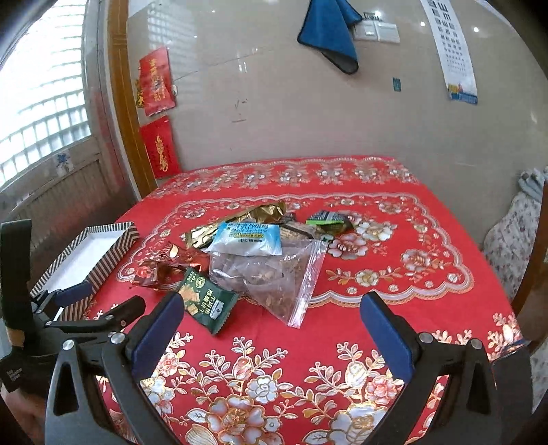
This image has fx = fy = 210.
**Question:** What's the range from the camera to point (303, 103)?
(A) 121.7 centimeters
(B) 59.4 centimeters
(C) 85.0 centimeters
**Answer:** B

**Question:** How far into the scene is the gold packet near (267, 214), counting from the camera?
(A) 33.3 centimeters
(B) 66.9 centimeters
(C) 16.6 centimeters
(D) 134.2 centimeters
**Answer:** A

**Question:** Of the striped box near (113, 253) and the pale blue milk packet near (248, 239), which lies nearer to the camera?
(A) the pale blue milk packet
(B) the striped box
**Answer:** A

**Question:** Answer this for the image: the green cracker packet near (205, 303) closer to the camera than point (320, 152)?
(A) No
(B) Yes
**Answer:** B

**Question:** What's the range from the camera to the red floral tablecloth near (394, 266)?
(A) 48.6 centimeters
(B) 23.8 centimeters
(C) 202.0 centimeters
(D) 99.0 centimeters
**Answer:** B

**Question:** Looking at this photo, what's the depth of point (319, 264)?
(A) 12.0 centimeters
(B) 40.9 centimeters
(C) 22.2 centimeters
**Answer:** C

